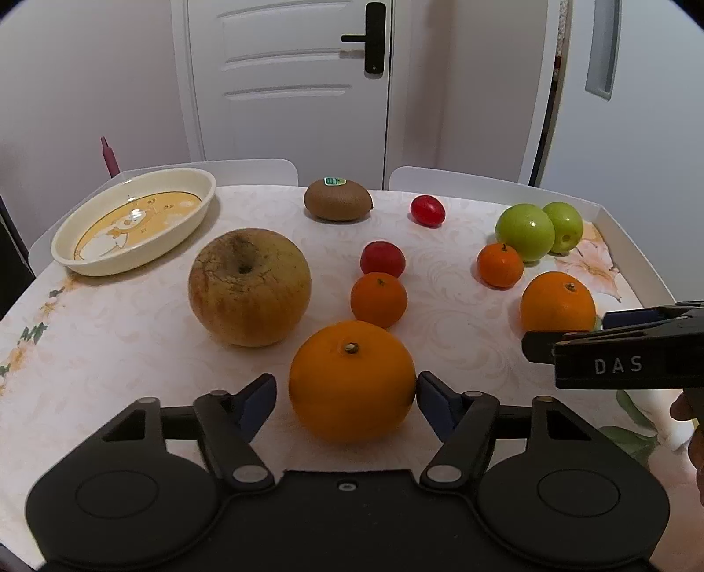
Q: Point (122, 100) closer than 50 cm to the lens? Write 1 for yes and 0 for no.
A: 0
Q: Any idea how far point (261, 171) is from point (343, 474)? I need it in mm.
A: 351 mm
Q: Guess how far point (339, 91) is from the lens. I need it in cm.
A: 95.4 cm
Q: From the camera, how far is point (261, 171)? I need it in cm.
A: 34.2 cm
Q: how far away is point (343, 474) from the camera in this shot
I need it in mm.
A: 62 mm
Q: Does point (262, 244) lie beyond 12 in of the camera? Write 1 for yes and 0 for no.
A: 0
